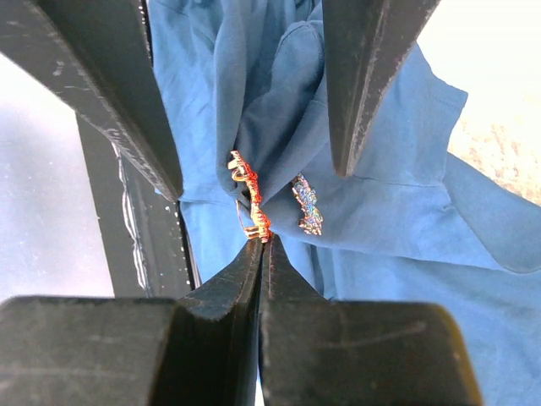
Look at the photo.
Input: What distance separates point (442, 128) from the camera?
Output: about 10.9in
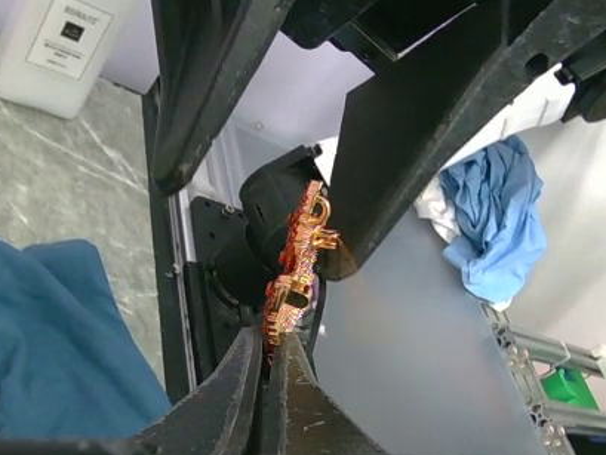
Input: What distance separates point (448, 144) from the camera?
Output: about 6.3in
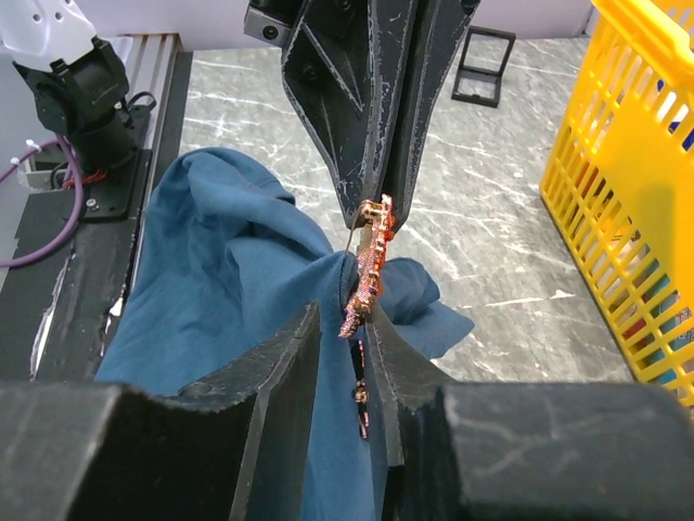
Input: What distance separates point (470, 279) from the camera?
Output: about 17.9in
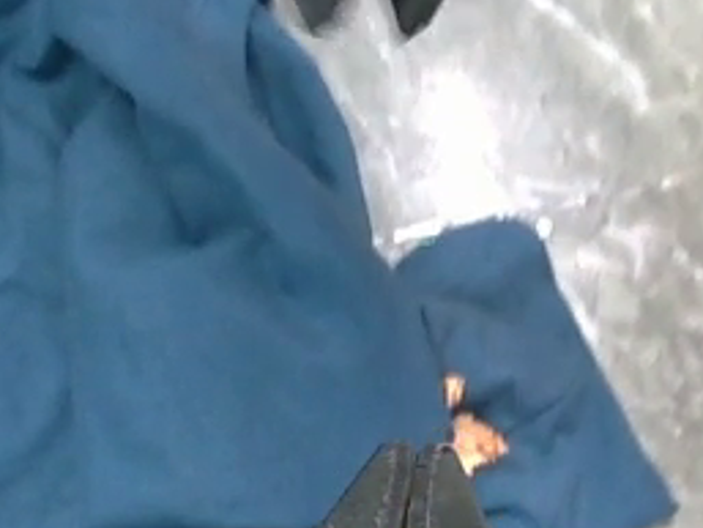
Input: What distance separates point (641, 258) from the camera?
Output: about 16.8in
